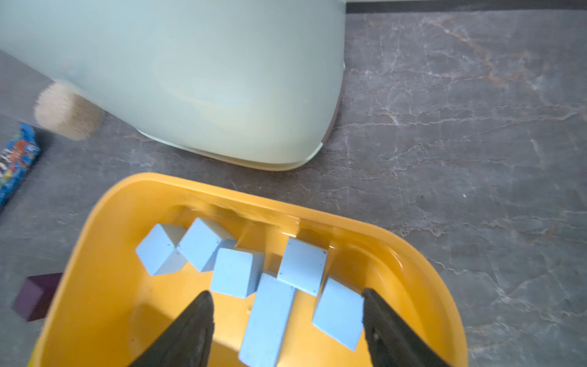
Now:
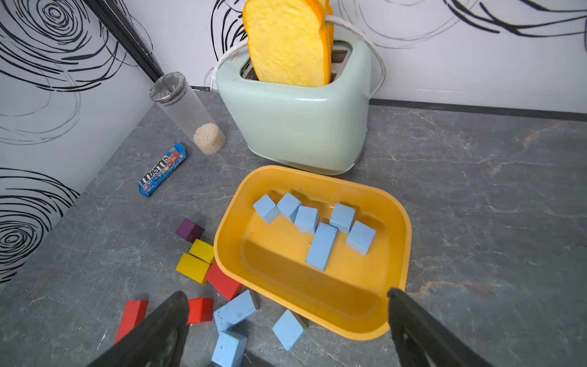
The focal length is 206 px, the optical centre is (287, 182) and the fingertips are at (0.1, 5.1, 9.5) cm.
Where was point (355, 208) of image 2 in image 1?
[327, 247]
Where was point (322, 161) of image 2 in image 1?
[254, 150]
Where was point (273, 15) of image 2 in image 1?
out of view
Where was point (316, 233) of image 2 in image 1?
[258, 293]
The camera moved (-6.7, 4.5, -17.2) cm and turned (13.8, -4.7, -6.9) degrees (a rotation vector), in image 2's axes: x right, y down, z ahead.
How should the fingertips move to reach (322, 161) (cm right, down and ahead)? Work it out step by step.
Match in image 1: (254, 150)
Lens distortion: small
Without the rotation = (254, 150) rotated by (-13.8, 4.7, 6.9) degrees = (272, 197)
Disparity in x = 272 - 322 = -50 px
Pixels from centre = 272 - 287 = -15 px
Depth = (focal length × move right - pixels from centre × move ahead) / disparity = (206 × (-6.7) - (-15) × (-17.2)) / (-50) = (-1380.2 - 258) / (-50) = -1638.2 / (-50) = 32.8 cm
Right of the camera = (x - centre x) × depth / focal length = (322 - 287) × 32.8 / 206 = 5.6 cm
Down from the camera = (y - centre y) × depth / focal length = (161 - 182) × 32.8 / 206 = -3.3 cm
Offset = (right, down, depth) - fingertips = (5.6, -3.3, 32.8) - (0.1, 5.1, 9.5) = (5.5, -8.4, 23.3) cm
Would the fingertips close on that exact spot? no
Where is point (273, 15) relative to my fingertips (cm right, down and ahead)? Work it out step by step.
Match in image 1: out of view, so can't triangulate
Estimated depth ≈ 22.2 cm
Right of the camera ≈ -1.5 cm
Down from the camera ≈ -16.8 cm
Offset = (right, down, depth) - fingertips = (-1.5, -16.8, 22.2) - (0.1, 5.1, 9.5) = (-1.6, -21.9, 12.7) cm
Would the fingertips close on that exact spot? no
